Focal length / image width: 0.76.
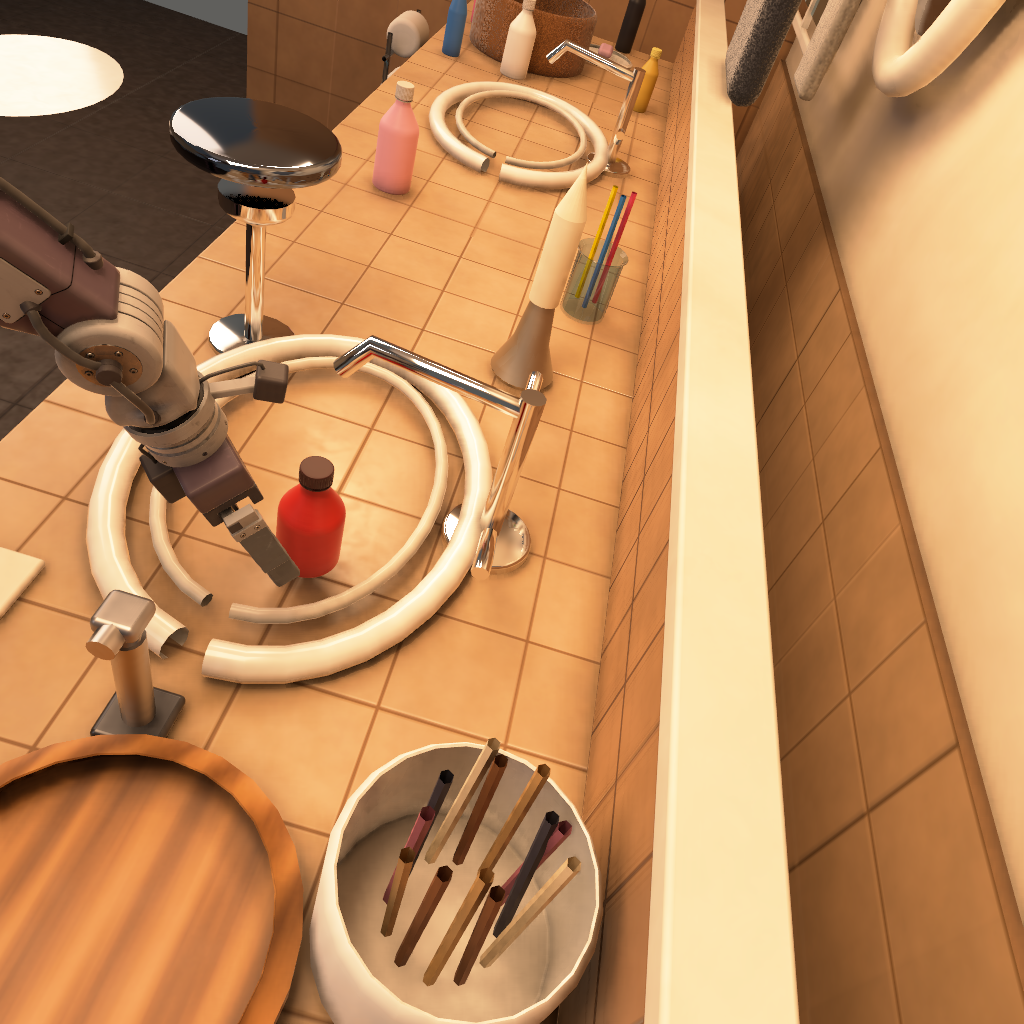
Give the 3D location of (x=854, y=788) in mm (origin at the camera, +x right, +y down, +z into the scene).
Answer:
(450, 363, 1040)

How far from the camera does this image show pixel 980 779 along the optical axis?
84.4 centimetres

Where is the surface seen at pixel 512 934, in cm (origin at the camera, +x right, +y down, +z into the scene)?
(0.0, 29.6, 55.4)

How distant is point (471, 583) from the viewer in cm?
90.7

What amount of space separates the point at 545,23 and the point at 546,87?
156mm

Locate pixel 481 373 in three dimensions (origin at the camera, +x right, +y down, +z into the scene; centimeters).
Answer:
(-4.6, -20.9, 119.3)

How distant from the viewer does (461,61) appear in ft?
7.119

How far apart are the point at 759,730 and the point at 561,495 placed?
1.759 ft

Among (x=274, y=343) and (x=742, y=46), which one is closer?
(x=274, y=343)

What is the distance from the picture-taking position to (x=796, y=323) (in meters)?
1.858

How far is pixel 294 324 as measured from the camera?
1.160 meters

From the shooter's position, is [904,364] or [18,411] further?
[18,411]

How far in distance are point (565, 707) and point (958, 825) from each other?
0.433 meters

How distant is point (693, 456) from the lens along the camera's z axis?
756mm

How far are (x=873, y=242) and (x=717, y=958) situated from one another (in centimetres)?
153.5

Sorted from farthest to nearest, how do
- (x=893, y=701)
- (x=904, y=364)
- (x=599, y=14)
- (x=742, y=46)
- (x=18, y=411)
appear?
(x=599, y=14) > (x=18, y=411) > (x=742, y=46) > (x=904, y=364) > (x=893, y=701)

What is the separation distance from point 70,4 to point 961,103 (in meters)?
4.340

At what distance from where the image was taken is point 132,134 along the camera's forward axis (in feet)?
10.513

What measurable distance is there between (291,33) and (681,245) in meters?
2.789

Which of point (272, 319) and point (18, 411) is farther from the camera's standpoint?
point (18, 411)

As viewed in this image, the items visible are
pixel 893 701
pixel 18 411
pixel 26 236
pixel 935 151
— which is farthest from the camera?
pixel 18 411

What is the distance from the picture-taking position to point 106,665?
731 millimetres

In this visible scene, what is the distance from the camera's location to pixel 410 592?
843mm
